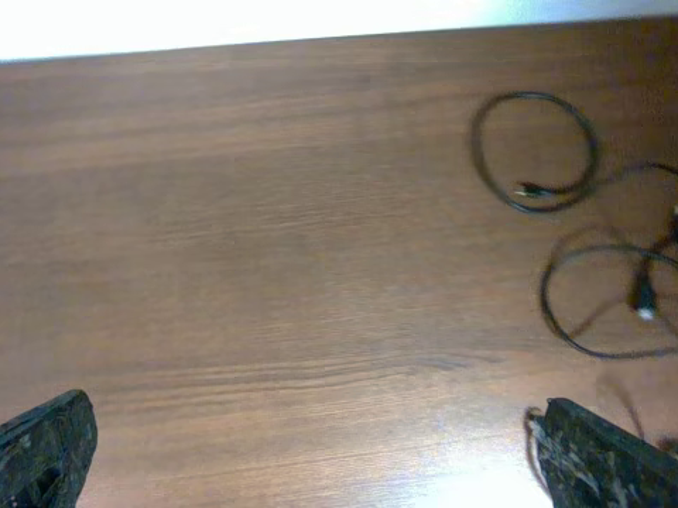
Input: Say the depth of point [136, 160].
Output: About 20.3 inches.
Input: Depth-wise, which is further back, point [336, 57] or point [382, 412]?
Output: Point [336, 57].
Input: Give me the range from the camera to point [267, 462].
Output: About 17.9 inches.
